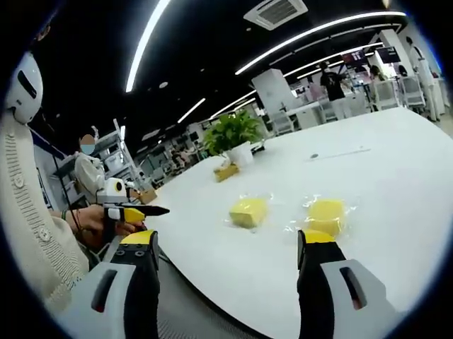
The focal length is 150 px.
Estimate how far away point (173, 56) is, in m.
2.249
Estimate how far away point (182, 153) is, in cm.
546.4
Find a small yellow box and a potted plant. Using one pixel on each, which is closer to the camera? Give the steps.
Small yellow box: at (249, 212), depth ~ 35.5 cm
Potted plant: at (235, 131), depth ~ 82.3 cm
Compare the depths: 35.5 < 82.3
Answer: small yellow box
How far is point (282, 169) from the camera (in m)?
0.591
